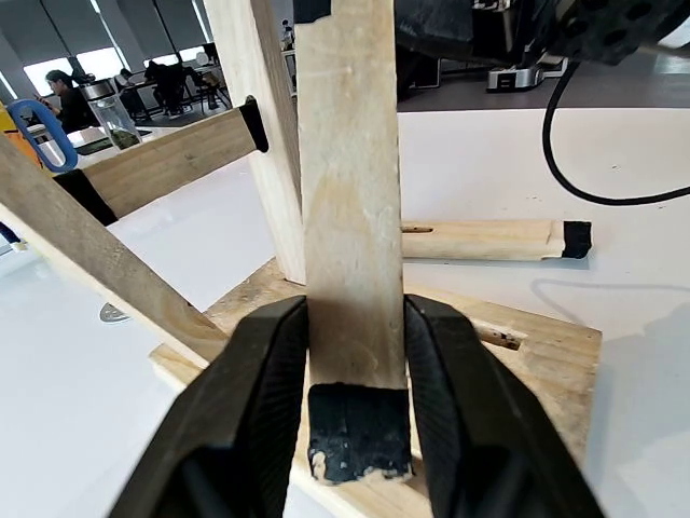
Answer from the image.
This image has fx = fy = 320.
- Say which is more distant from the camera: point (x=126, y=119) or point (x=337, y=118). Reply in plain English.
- It would be point (x=126, y=119).
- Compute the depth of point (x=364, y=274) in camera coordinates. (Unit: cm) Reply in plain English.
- Close to 9.1 centimetres.
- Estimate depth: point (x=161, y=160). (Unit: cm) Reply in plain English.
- I'd estimate 15.8 centimetres.
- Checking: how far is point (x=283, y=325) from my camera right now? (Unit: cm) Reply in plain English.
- Somewhere near 7.6 centimetres.
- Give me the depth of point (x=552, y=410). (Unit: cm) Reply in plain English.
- Roughly 14.6 centimetres.
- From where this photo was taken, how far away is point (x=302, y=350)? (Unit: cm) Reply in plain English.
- It's about 8.6 centimetres away.
